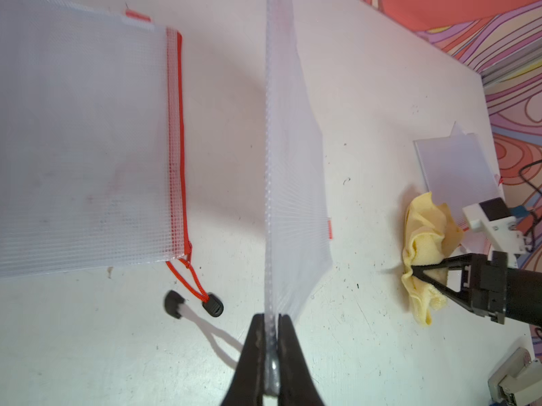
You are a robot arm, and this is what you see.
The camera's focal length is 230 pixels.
**Am I right that the surface at <341, 204> is closer to the camera than the surface at <250, 350>, or not?**
No.

**what is distance between the surface at <534, 253> and the surface at <124, 71>
A rough figure will do. Tell me briefly.**
Roughly 0.88 metres in a straight line.

**Please tell me the depth of the surface at <115, 180> as seen from the camera. A rough figure will do. Tell me briefly.**
Depth: 0.21 metres.

**Work out how far the surface at <108, 161> is from the camera's viewpoint. A rough figure will do. Answer in a sentence.**
The camera is 0.21 metres from the surface at <108, 161>.

**Could you estimate how far the surface at <124, 71> is from the camera? A rough figure will do. Tell me briefly.**
About 0.23 metres.

**Tell me how far into the scene the surface at <534, 253> sits, measured from the camera. A rough figure will do. Tell me briefly.**
About 0.55 metres from the camera.

